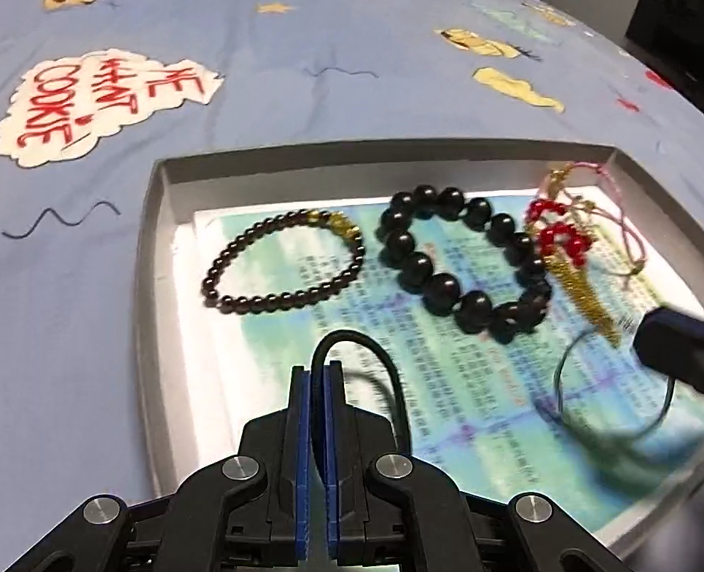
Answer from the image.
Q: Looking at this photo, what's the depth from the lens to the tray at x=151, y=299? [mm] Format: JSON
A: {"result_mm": 132}
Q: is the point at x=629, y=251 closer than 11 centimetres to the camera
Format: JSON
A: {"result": false}
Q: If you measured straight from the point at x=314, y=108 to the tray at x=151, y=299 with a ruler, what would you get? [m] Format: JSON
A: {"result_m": 0.190}
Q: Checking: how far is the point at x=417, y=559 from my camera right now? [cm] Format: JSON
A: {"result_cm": 5.8}
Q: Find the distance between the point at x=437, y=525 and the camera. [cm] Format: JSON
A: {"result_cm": 6.5}
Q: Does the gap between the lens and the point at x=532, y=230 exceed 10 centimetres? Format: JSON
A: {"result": true}
